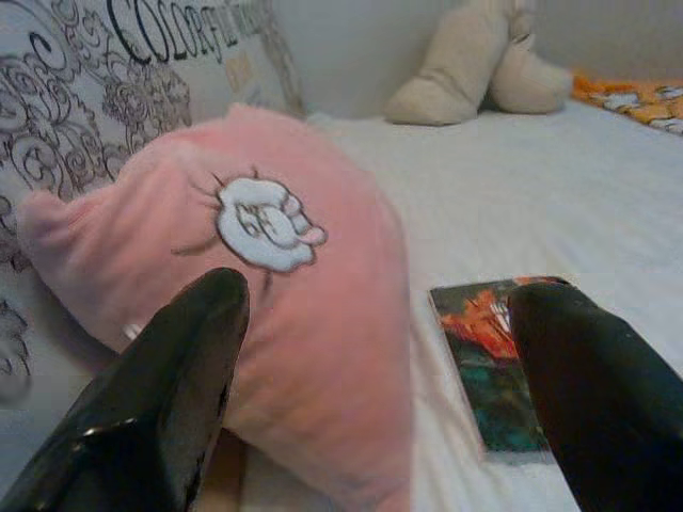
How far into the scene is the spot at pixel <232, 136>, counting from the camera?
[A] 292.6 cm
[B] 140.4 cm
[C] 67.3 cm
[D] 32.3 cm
[D] 32.3 cm
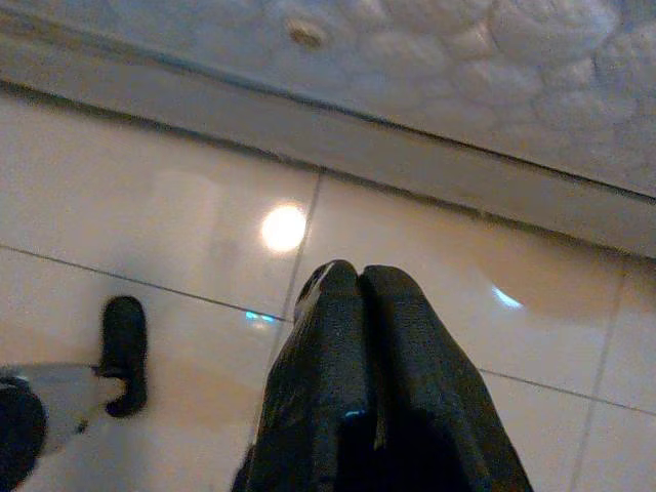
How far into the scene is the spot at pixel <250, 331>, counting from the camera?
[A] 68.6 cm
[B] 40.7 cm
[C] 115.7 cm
[A] 68.6 cm
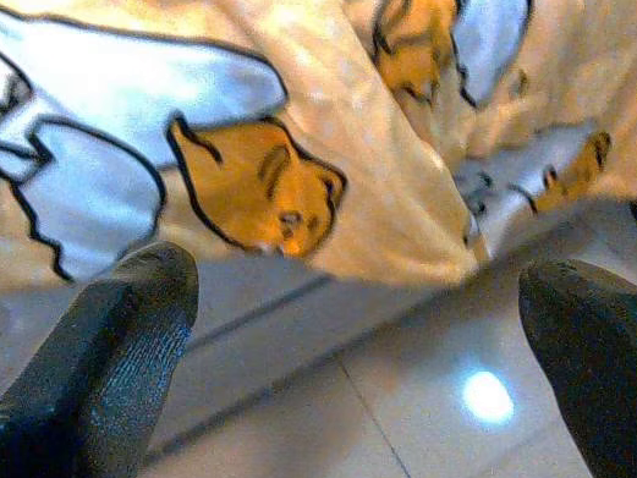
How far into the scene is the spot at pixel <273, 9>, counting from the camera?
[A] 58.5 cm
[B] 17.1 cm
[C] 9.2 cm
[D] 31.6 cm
[D] 31.6 cm
